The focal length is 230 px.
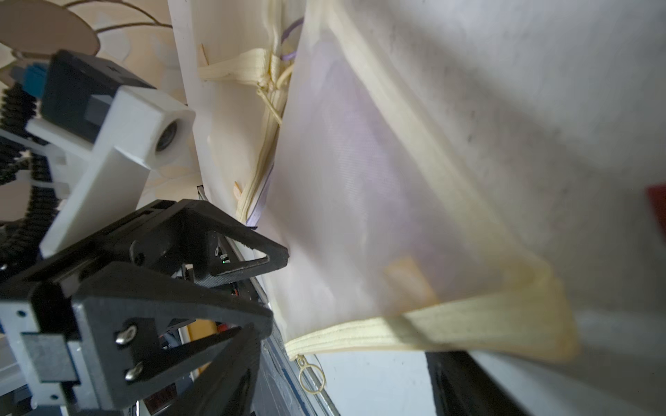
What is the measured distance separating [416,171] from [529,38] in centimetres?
4.1

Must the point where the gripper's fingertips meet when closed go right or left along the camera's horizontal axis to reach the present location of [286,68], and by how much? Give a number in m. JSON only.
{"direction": "left", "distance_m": 0.030}

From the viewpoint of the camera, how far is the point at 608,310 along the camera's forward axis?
55 millimetres

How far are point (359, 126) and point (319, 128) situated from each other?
0.093 ft

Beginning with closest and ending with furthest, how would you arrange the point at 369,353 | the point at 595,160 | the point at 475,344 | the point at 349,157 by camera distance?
the point at 595,160 → the point at 475,344 → the point at 349,157 → the point at 369,353

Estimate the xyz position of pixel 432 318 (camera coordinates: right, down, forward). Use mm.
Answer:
(36, 41, 89)

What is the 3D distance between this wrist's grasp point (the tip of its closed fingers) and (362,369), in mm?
73

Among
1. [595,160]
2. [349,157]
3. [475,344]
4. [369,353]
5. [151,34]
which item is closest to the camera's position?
[595,160]

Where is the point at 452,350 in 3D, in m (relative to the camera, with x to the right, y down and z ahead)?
(0.039, 0.047, 0.080)

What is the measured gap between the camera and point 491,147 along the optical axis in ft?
0.21

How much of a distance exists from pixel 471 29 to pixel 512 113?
23 mm

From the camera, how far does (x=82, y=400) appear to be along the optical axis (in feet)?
0.36

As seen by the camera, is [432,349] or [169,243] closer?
[432,349]

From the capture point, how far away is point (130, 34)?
47.0 centimetres

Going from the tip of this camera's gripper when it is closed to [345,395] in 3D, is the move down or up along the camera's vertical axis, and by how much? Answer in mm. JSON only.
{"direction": "down", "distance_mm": 86}

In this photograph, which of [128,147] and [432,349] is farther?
[128,147]

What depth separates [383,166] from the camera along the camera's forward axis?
0.09 meters

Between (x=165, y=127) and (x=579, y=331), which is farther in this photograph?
(x=165, y=127)

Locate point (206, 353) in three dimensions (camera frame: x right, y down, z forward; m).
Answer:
(-0.074, 0.078, 0.131)

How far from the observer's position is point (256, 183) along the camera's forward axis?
215 millimetres

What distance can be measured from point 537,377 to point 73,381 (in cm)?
19.2

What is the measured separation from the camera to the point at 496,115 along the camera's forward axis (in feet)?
0.20

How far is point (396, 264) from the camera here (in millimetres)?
101

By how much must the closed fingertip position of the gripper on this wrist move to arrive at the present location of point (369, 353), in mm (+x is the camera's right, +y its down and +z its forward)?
(18, 31, 41)

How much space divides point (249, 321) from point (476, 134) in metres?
0.14

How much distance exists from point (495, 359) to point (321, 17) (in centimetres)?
13.7

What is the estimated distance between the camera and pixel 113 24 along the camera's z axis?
452 millimetres
